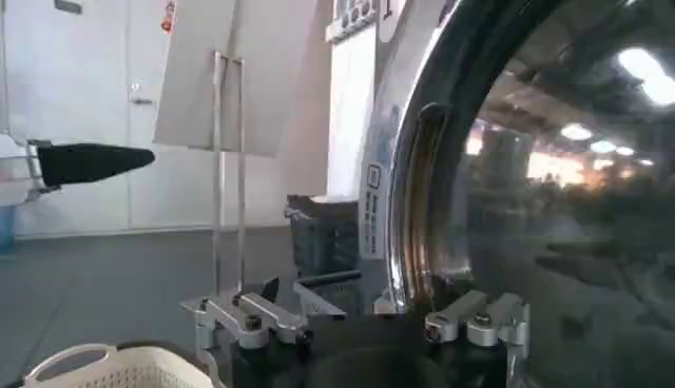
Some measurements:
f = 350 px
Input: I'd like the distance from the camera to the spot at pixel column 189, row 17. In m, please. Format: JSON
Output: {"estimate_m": 1.17}
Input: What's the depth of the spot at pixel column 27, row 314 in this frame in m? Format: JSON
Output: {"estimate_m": 1.30}
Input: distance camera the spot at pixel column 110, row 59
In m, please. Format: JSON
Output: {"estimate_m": 2.69}
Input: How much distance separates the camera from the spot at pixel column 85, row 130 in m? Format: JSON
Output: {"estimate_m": 2.66}
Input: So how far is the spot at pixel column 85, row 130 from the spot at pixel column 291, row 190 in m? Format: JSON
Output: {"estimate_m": 1.69}
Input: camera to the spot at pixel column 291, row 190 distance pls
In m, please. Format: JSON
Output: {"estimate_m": 3.31}
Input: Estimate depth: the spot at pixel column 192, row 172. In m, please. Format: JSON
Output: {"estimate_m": 3.02}
